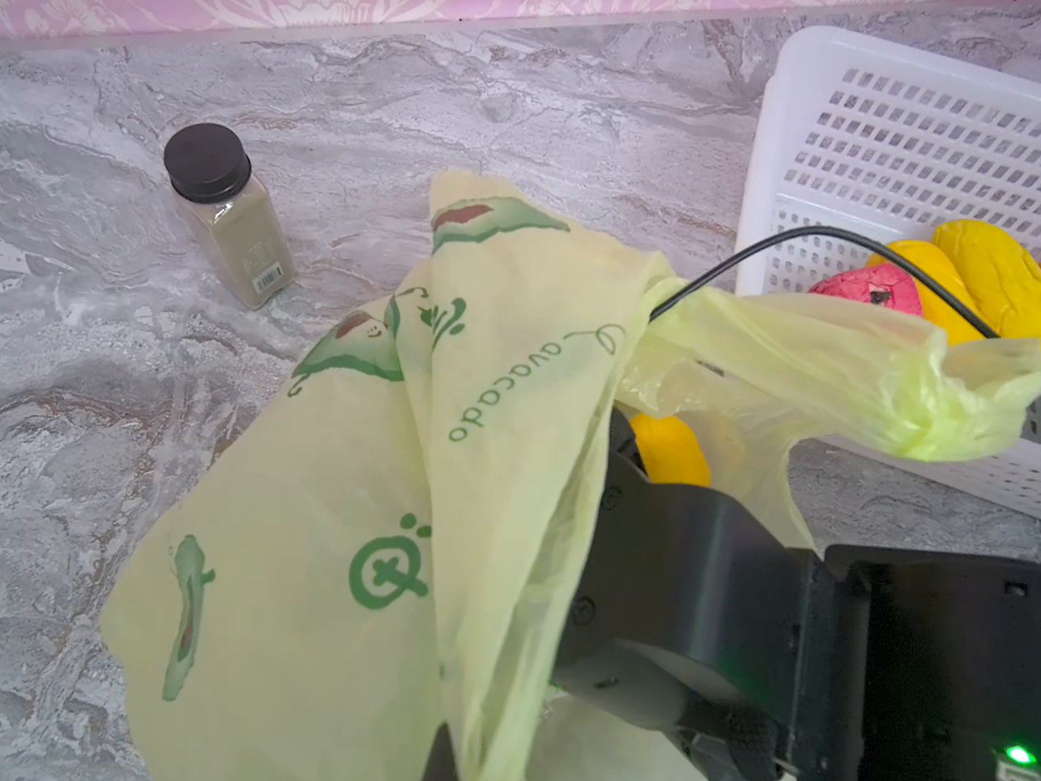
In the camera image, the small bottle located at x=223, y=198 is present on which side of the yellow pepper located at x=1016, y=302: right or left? Left
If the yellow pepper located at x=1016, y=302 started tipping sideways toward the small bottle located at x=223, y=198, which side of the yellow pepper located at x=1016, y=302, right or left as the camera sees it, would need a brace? Left
